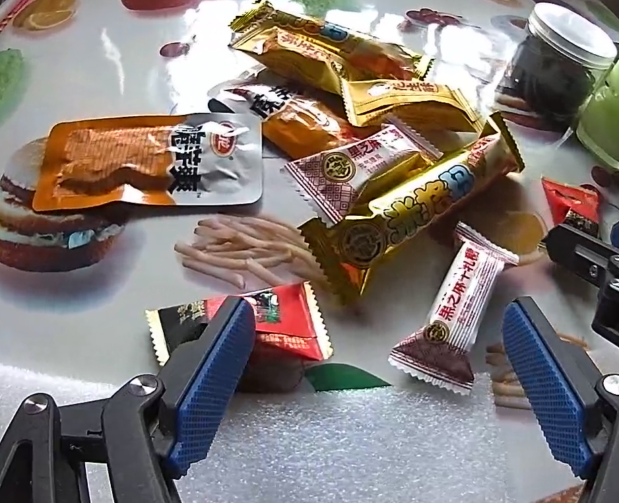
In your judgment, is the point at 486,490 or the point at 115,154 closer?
the point at 486,490

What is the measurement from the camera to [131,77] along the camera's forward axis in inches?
8.68

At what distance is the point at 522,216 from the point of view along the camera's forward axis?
19.2 cm

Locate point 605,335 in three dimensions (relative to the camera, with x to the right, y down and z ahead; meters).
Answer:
(0.095, 0.032, 0.106)

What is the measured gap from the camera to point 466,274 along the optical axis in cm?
15.4

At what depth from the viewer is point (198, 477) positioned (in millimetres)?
124

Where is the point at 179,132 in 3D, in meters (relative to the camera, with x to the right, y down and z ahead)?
(-0.067, -0.057, 0.191)

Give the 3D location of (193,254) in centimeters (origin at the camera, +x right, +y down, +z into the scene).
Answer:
(-5.0, 0.2, 17.0)

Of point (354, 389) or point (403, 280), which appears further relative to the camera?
point (403, 280)

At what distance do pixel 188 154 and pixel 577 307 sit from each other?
0.675 feet

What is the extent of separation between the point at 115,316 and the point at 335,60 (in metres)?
0.180

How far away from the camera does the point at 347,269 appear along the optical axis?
0.161 metres

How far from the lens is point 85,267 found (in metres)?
0.162

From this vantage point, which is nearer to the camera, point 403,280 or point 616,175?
point 403,280

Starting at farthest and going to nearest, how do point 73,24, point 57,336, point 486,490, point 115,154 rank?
point 73,24 → point 115,154 → point 57,336 → point 486,490

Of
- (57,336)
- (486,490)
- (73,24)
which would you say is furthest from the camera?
(73,24)

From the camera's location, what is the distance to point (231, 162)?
7.48 inches

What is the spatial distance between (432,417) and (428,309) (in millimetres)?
47

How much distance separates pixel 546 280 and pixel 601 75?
159 mm

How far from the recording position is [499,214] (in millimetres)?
192

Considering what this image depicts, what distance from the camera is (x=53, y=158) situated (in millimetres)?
183

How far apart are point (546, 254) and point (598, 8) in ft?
1.605

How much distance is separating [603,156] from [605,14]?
0.376 m
